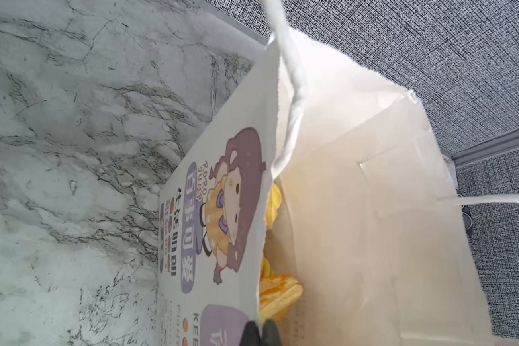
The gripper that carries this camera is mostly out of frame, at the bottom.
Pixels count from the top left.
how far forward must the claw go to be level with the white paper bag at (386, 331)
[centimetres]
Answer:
Looks like 4.5 centimetres.
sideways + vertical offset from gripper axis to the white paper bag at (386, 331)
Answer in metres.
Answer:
Move the gripper 0.083 metres to the right and 0.061 metres down.
